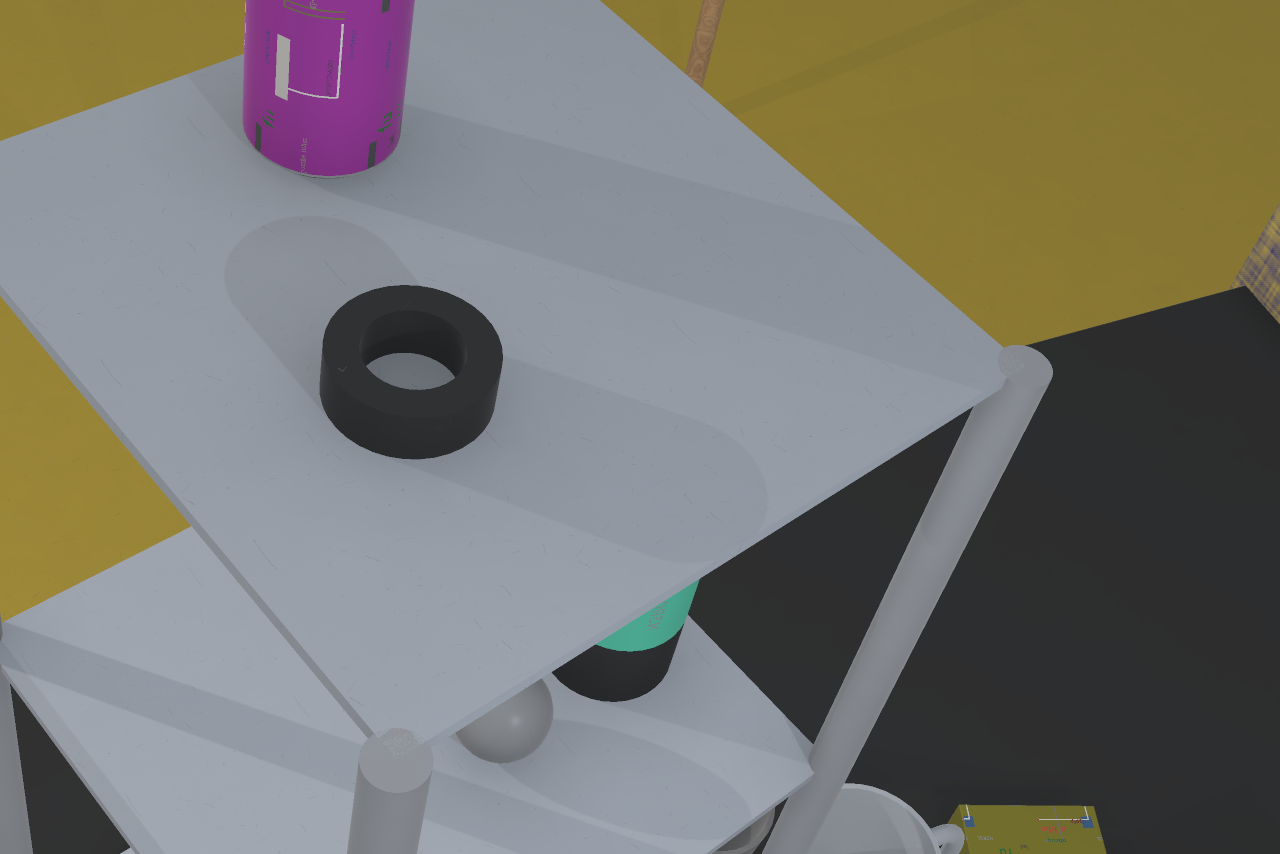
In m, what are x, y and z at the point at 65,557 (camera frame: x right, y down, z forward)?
(-0.604, 0.137, 1.963)

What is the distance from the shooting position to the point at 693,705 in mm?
825

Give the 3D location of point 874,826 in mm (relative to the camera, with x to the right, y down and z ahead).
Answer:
(129, 220, 1028)

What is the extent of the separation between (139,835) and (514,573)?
28.8 cm

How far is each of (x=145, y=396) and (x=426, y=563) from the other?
0.100 meters

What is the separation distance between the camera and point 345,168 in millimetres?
618

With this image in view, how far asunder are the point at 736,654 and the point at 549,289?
0.600m

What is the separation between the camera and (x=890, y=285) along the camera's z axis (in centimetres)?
64.0

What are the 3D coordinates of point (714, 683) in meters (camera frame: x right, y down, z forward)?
(0.033, 0.115, 0.834)

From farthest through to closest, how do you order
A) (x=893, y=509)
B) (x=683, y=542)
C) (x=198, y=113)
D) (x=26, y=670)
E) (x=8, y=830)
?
1. (x=893, y=509)
2. (x=8, y=830)
3. (x=26, y=670)
4. (x=198, y=113)
5. (x=683, y=542)

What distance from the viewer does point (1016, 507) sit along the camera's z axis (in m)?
1.295

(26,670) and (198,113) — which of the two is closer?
(198,113)

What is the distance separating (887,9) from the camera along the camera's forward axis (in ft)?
9.426

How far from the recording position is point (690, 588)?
77.3 centimetres

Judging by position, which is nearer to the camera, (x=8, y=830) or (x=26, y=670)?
(x=26, y=670)

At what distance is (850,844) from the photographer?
1.048m

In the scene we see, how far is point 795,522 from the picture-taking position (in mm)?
1251

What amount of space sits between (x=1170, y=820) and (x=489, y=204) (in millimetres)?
716

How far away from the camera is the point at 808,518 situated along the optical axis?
4.118 feet

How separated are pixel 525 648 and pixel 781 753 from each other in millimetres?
325

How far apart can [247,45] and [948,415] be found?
10.03 inches

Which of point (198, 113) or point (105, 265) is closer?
point (105, 265)

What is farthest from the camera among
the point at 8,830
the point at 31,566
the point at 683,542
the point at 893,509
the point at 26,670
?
the point at 31,566
